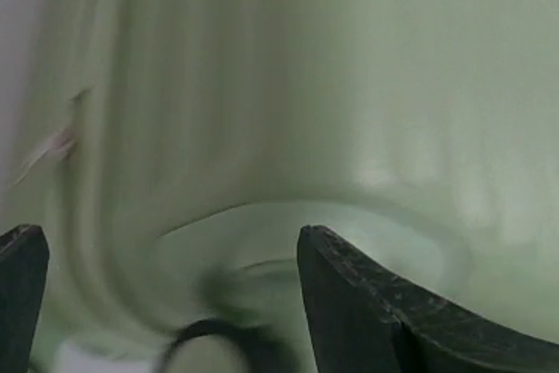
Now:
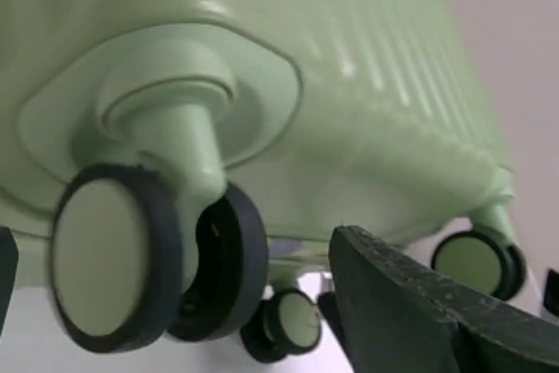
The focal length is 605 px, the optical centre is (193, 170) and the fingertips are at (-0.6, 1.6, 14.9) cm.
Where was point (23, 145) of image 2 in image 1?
[157, 269]
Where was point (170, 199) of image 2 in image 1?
out of view
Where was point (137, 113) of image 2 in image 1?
[270, 274]
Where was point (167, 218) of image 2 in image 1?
out of view
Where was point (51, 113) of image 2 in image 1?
[187, 248]
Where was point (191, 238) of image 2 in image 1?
out of view
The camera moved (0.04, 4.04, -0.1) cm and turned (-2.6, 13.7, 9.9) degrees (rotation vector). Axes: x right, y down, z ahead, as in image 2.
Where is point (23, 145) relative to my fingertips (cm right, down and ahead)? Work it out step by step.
Same point in image 1: (157, 269)
Lens distortion: small
With the camera's turn undone = (157, 269) rotated by (2.6, -13.7, -9.9) degrees = (25, 262)
Disparity in y = 262 - 145 = 117 px
Pixels from centre = 262 - 170 = 92 px
Depth = (focal length * move down - pixels from centre * move ahead) / disparity = (605 * 4.04 - 92 * (-0.1)) / 117 = (2444.2 - (-9.2)) / 117 = 2453.4 / 117 = 21.0 cm
Right of the camera = (x - centre x) * depth / focal length = (23 - 193) * 21.0 / 605 = -5.9 cm
Down from the camera = (y - centre y) * depth / focal length = (145 - 170) * 21.0 / 605 = -0.9 cm
Offset = (right, down, depth) - fingertips = (-5.9, -0.9, 21.0) - (-0.6, 1.6, 14.9) = (-5.3, -2.5, 6.1) cm
Would the fingertips close on that exact spot? no
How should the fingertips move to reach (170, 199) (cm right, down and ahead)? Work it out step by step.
Same point in image 1: out of view, so can't triangulate
Depth: about 17.4 cm
Right of the camera = (x - centre x) * depth / focal length = (170 - 193) * 17.4 / 605 = -0.7 cm
Down from the camera = (y - centre y) * depth / focal length = (199 - 170) * 17.4 / 605 = 0.8 cm
Offset = (right, down, depth) - fingertips = (-0.7, 0.8, 17.4) - (-0.6, 1.6, 14.9) = (-0.1, -0.8, 2.5) cm
Would the fingertips close on that exact spot? no
